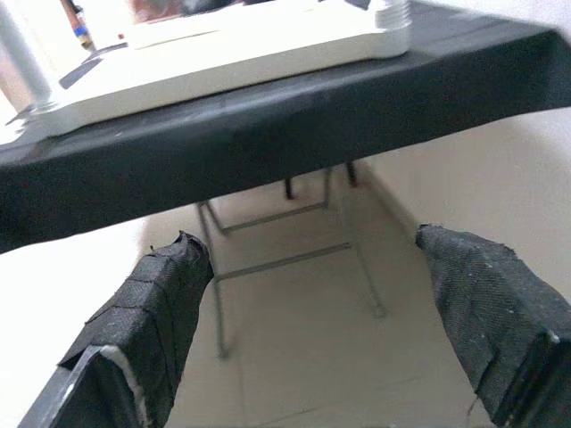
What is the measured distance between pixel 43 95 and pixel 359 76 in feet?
1.37

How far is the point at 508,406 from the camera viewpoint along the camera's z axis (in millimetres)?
68

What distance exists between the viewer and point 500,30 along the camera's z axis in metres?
0.49

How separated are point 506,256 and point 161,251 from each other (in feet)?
0.26

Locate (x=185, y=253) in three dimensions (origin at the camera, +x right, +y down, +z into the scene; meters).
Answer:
(-0.025, 0.010, 0.089)

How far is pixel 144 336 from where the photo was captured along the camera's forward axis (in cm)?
6.7

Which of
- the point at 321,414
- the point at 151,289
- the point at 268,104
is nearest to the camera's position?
the point at 151,289

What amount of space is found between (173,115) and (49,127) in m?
0.18

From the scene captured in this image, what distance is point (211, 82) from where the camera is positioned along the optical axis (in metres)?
0.49

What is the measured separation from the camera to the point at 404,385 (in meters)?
0.81

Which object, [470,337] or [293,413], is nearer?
[470,337]

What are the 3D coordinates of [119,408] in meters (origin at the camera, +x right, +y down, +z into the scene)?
(-0.030, 0.035, 0.064)

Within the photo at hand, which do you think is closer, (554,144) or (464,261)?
(464,261)

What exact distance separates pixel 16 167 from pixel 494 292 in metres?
0.54

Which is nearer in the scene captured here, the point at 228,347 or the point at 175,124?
the point at 175,124

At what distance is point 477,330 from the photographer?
0.08 m

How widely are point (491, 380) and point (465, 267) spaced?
23 mm

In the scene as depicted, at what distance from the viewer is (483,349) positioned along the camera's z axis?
0.07 m

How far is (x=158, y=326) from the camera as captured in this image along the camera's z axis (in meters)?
0.07

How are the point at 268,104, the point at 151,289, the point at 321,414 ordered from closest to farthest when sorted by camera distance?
1. the point at 151,289
2. the point at 268,104
3. the point at 321,414

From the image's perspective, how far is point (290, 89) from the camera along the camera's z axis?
458mm

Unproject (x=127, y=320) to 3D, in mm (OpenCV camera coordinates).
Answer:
(-29, 19, 66)

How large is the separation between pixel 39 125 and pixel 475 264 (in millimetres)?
625
